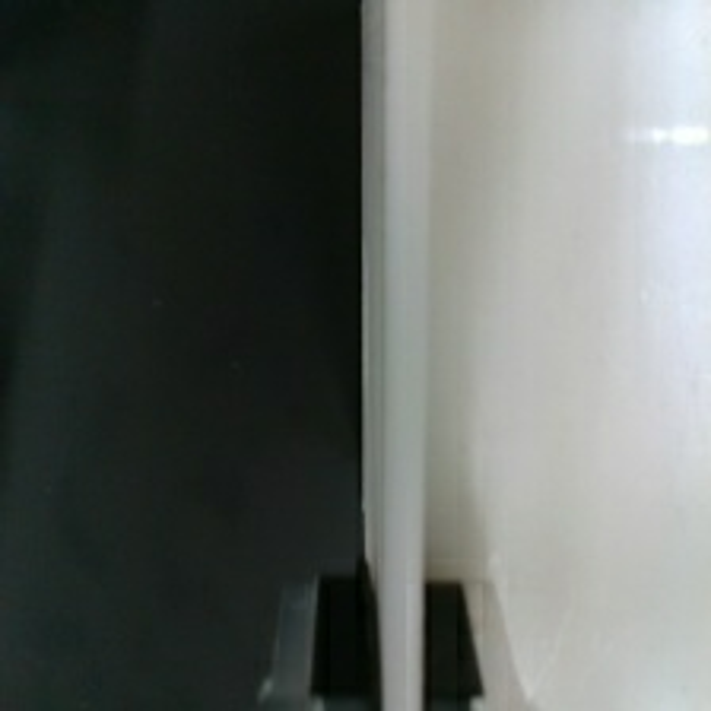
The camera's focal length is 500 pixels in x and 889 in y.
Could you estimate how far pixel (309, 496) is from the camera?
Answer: 8 in.
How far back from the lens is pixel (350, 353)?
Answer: 7 in.
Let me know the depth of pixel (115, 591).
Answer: 8 in.
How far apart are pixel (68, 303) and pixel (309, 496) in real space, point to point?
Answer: 4 in.
